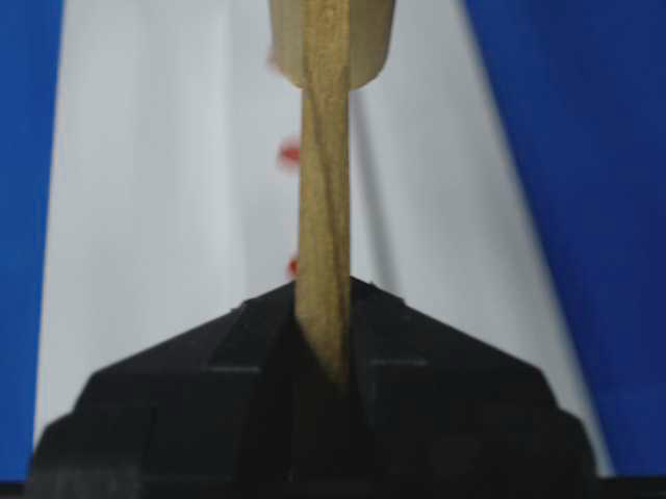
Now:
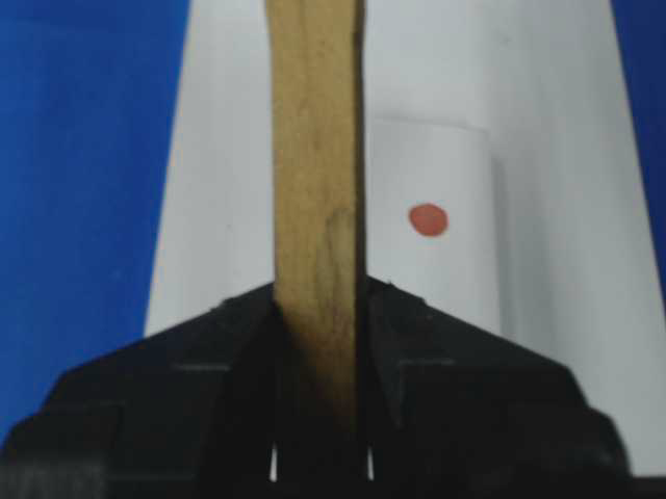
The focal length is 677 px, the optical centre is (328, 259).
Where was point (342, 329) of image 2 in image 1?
moved
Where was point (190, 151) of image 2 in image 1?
[87, 45]
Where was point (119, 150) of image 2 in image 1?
[25, 50]
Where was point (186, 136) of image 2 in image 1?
[83, 35]
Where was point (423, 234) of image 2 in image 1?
[282, 73]
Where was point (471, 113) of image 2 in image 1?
out of view
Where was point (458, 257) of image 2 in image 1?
hidden
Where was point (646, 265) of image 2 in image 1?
[476, 94]
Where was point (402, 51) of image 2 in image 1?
out of view
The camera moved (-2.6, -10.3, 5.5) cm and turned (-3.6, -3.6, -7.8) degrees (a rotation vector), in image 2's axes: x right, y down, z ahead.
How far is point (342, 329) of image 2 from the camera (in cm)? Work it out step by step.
Same point in image 1: it moved, so can't triangulate
Depth by eye ≈ 12.6 cm
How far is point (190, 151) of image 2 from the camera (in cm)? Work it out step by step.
Same point in image 1: (87, 45)
Lens distortion: small
Without the rotation = (87, 45) rotated by (3.6, 3.6, 7.8) degrees = (163, -26)
Shift in y = -26 - 151 = -177 px
Pixels from centre = -26 - 259 = -285 px
Depth = (focal length × move down - pixels from centre × move ahead) / shift = (677 × (-10.3) - (-285) × 5.5) / (-177) = (-6973.1 - (-1567.5)) / (-177) = -5405.6 / (-177) = 30.5 cm
